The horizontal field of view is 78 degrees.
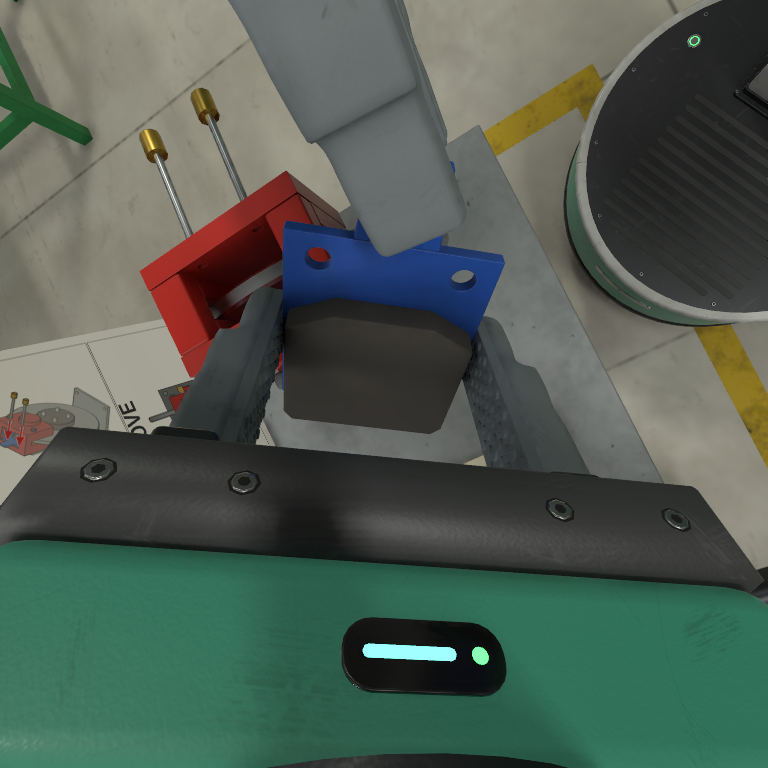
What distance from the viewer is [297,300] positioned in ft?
0.47

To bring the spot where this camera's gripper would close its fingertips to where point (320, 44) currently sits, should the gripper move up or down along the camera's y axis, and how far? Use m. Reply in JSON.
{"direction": "up", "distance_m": 0.032}

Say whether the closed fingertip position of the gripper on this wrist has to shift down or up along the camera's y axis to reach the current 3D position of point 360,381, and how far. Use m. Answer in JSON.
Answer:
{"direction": "down", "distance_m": 0.019}

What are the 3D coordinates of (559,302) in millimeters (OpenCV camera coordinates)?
(175, -81, 469)

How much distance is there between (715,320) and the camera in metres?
0.86

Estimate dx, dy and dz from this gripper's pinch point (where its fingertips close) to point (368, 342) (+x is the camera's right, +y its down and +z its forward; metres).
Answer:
(-0.002, 0.007, -0.021)

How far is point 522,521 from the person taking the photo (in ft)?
0.24

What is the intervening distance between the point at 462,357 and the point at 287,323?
0.178 feet

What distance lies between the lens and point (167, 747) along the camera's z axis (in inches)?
1.73

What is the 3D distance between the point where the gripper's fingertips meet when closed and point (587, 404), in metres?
0.37

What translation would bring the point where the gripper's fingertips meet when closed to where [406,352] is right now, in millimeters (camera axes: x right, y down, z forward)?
(10, 10, -19)

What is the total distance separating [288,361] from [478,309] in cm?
6.1

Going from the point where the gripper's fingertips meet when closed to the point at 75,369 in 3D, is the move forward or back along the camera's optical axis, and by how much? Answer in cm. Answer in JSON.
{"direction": "forward", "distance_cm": 28.6}

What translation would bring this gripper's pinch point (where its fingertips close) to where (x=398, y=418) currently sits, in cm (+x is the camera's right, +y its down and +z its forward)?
(0.8, 3.2, 0.6)

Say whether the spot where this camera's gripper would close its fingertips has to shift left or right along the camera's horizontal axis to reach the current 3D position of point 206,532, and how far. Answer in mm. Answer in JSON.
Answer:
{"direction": "left", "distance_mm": 21}

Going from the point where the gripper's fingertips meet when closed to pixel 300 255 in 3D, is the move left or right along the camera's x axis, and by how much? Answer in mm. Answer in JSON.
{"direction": "left", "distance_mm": 21}

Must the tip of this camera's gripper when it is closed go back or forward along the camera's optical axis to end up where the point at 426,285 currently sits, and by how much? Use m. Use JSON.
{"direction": "back", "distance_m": 0.025}

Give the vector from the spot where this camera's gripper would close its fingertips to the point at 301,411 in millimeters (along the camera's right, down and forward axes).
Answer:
(-27, 29, 4)

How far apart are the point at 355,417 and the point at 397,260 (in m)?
0.06

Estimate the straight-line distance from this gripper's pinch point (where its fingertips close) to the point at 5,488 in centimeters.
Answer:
39.5
